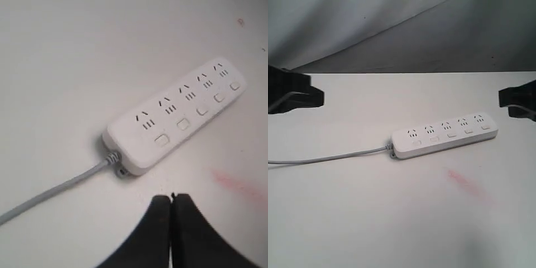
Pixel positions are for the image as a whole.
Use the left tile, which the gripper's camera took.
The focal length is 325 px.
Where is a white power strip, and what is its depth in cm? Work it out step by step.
Pixel: (174, 116)
Edge pixels: (160, 92), (193, 134)
Size in the image = sqrt((193 - 160)**2 + (134 - 92)**2) = 53 px
Physical size ~ 7.1 cm
Distance from the camera = focal length * physical size / size in the image = 325 * 7.1 / 53 = 43.5 cm
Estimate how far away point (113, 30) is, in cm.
49.1
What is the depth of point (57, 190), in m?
0.337
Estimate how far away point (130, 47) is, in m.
0.488
